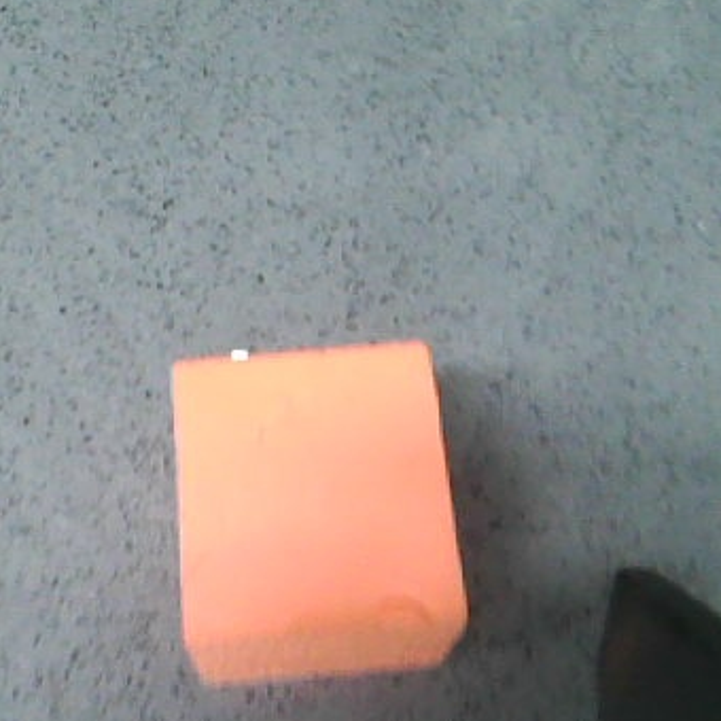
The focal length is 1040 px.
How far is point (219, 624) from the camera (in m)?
0.213
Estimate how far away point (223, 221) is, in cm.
32.5
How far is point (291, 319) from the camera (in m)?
0.310
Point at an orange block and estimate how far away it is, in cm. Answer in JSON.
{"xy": [317, 518], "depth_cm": 22.2}
